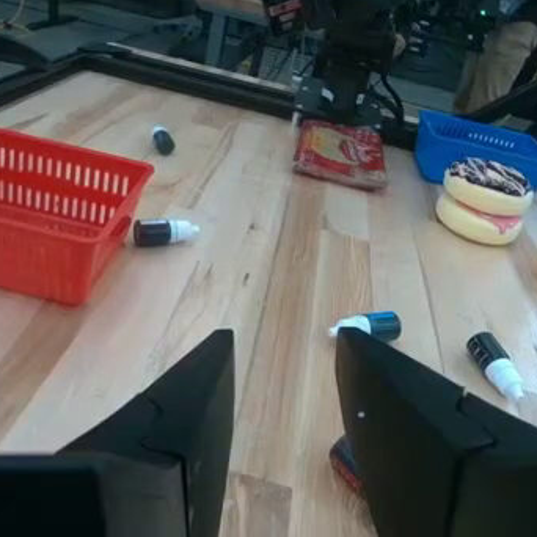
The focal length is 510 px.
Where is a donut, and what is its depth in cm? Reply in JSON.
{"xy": [484, 182], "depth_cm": 47.3}
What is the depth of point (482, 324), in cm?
38.1
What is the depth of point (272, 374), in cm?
29.3
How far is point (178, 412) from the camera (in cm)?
6.8
